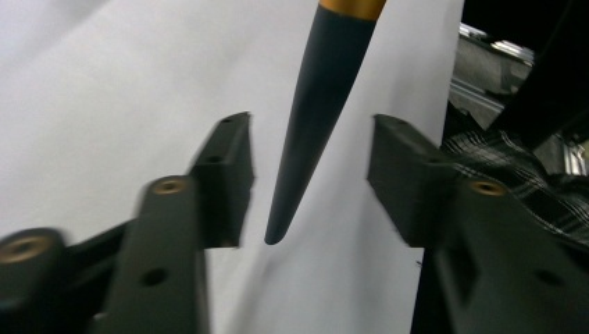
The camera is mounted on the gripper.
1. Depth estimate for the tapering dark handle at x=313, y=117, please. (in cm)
8.8
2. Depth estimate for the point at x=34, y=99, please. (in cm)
17.1
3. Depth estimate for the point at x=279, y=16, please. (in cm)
24.5
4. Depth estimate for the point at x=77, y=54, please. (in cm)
19.0
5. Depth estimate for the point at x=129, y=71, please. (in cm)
19.2
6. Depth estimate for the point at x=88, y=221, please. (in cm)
14.6
